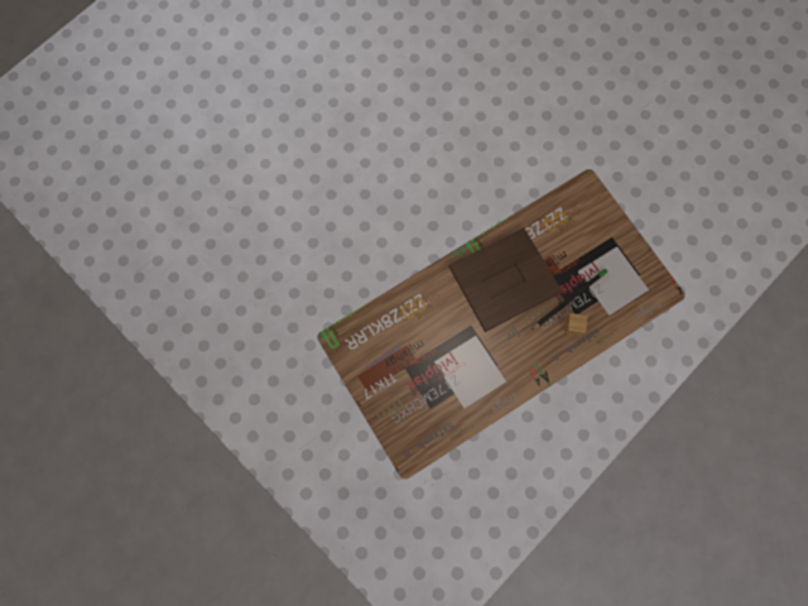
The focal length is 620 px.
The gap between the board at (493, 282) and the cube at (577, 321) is 3.3 cm.
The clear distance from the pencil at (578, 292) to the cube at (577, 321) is 1.2 cm.
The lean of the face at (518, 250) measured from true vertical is 90 degrees.
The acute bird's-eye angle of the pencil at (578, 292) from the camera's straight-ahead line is 55 degrees.
